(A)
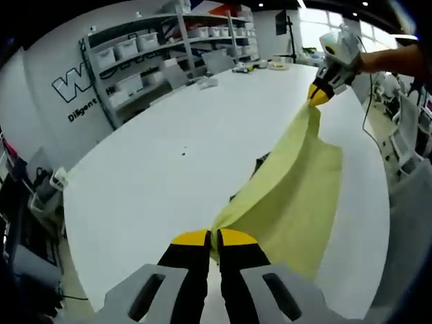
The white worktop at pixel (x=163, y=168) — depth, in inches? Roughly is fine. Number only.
16
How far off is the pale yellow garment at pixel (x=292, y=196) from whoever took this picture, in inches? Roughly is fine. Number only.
10
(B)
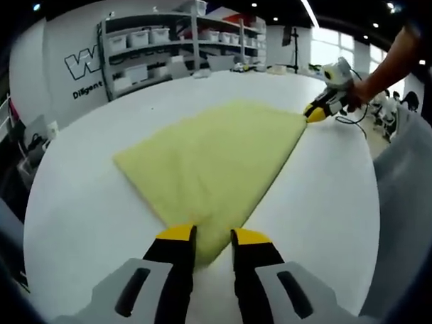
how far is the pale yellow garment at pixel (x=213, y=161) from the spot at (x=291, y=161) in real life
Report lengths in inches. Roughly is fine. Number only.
4
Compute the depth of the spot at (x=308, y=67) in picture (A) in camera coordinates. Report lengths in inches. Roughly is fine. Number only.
49
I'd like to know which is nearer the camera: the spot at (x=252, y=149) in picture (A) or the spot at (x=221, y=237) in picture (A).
spot at (x=221, y=237) in picture (A)
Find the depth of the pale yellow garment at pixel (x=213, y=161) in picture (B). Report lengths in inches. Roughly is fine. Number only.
8
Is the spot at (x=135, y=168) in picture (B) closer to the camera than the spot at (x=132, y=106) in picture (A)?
yes
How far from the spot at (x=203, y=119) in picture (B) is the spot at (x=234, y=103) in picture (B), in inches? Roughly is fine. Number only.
5
